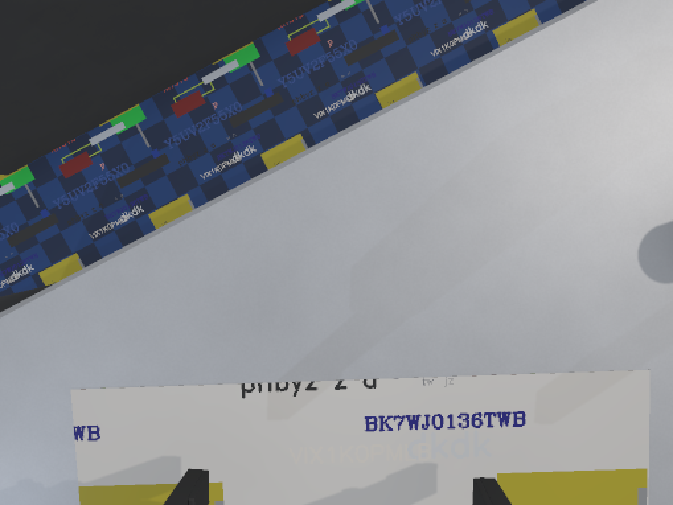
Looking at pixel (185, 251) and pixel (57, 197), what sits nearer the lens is pixel (185, 251).
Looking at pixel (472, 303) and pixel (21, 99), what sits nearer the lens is pixel (472, 303).
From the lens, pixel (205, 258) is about 172 mm away.
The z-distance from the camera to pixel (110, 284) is 173 mm.
